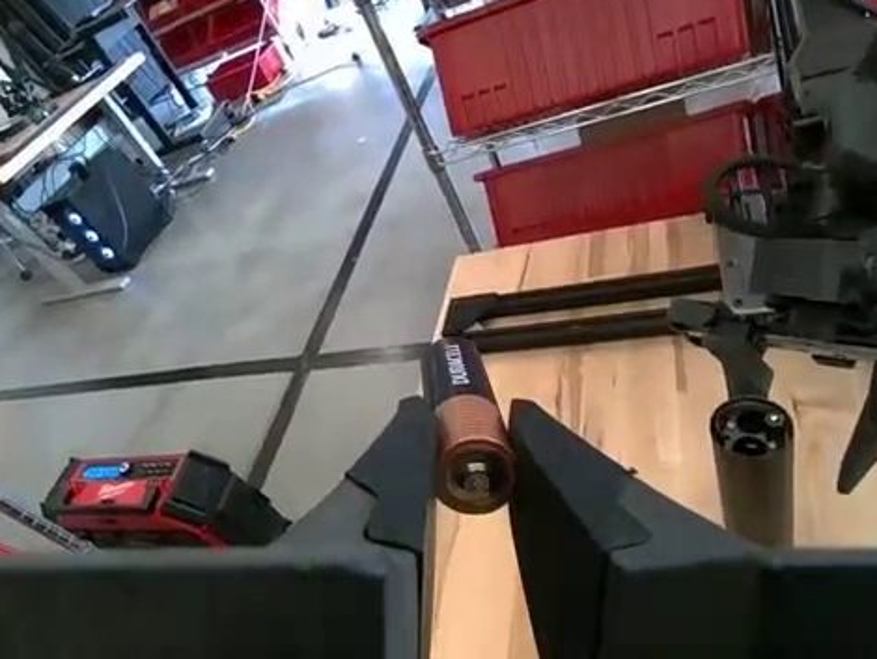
**Question:** Quick check: width of the Duracell battery?
**Answer:** 1.0cm

**Question:** How far is the Duracell battery from me, looking through this camera?
**Answer:** 9.2cm

